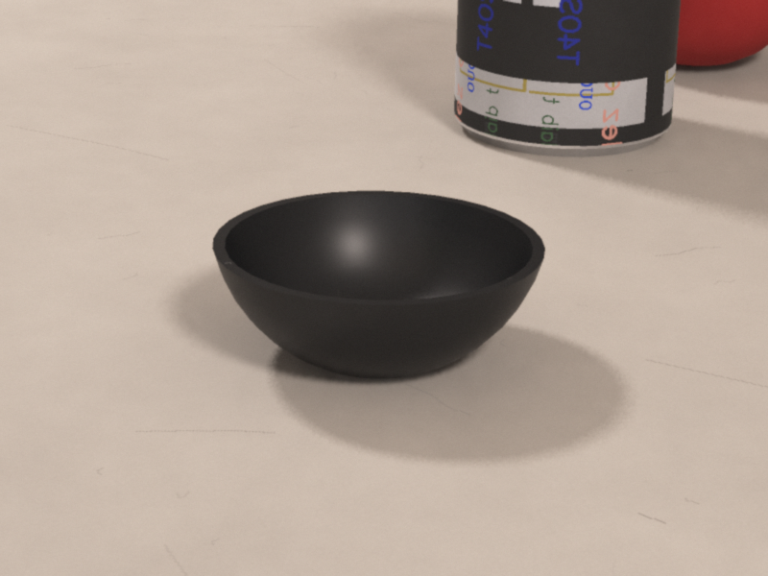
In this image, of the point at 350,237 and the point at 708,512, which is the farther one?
the point at 350,237

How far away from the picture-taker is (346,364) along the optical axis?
46.1cm

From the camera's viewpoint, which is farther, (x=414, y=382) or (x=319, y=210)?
(x=319, y=210)

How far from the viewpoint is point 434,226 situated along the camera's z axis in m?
0.51

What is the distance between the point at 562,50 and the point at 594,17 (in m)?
0.01

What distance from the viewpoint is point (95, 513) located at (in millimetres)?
407

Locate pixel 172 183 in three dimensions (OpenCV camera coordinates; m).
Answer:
(-0.066, -0.032, 0.610)

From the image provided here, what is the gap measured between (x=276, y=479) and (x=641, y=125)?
0.26 metres

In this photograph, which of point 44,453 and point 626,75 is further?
point 626,75

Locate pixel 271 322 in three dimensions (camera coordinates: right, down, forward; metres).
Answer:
(-0.026, 0.008, 0.459)

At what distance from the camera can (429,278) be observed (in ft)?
1.67

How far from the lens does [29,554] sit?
1.282 feet

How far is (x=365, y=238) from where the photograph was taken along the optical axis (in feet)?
1.69

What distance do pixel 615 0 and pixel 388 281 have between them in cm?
15.9

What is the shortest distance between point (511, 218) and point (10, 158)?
0.20m

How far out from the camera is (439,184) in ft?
2.01

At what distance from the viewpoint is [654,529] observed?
406 millimetres
